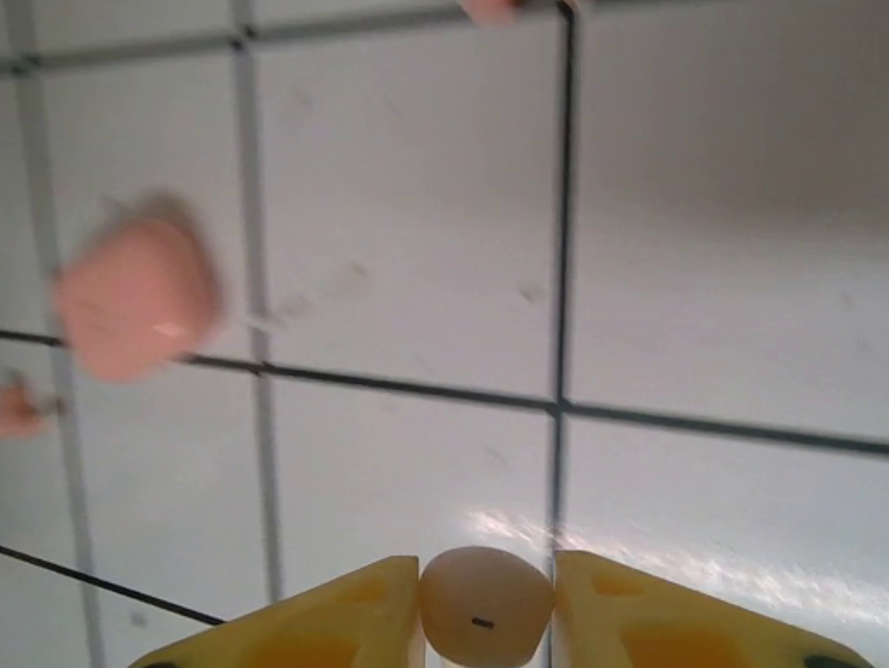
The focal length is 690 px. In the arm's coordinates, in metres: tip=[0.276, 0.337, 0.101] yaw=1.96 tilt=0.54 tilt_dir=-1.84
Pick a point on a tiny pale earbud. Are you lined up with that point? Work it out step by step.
Tiny pale earbud: pixel (481, 603)
Going straight down, the gripper lands at: (486, 593)
Gap right in the image ≈ 0.003 m
Gap up in the image ≈ 0.004 m
Image right, in the arm's axes = (cos(yaw), sin(yaw)) = (cos(1.96), sin(1.96)) = (-0.379, 0.925)
Image up, in the arm's axes = (-sin(yaw), cos(yaw)) = (-0.925, -0.379)
Move = gap right · image right + gap up · image up = 0.003 · (-0.379, 0.925) + 0.004 · (-0.925, -0.379) = (-0.005, 0.001) m
Goal = tip + move = (0.276, 0.337) + (-0.005, 0.001) = (0.271, 0.338) m
Length of the move = √((-0.005)² + 0.001²) = 0.005 m
Lined up (within 0.02 m)? 0.005 < 0.02, so yes
